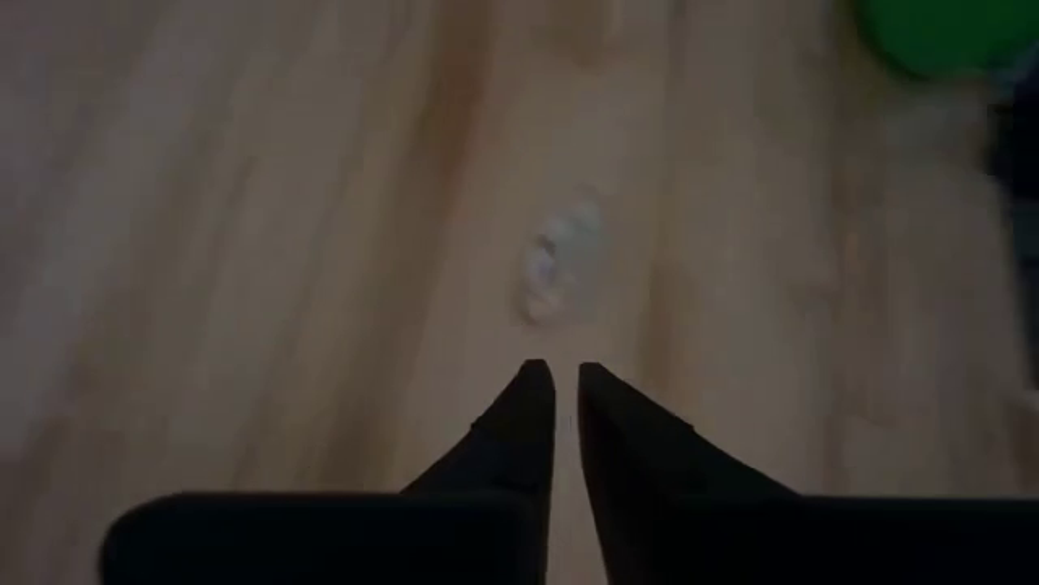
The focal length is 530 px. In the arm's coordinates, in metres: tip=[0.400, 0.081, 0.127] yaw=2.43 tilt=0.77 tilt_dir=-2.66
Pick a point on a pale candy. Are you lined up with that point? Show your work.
Pale candy: at (556, 277)
Where the gripper would land, going straight down: (446, 441)
Offset right in the image: about 0.049 m
Offset up in the image: about 0.079 m
Image right, in the arm's axes = (cos(yaw), sin(yaw)) = (cos(2.43), sin(2.43)) = (-0.757, 0.653)
Image up, in the arm's axes = (-sin(yaw), cos(yaw)) = (-0.653, -0.757)
Move = offset right * image right + offset up * image up = 0.049 * (-0.757, 0.653) + 0.079 * (-0.653, -0.757) = (-0.089, -0.028) m
Goal = tip + move = (0.400, 0.081) + (-0.089, -0.028) = (0.311, 0.053) m
Length of the move = sqrt((-0.089)^2 + (-0.028)^2) = 0.093 m
Lined up (within 0.02 m)? 0.093 >= 0.02, so no
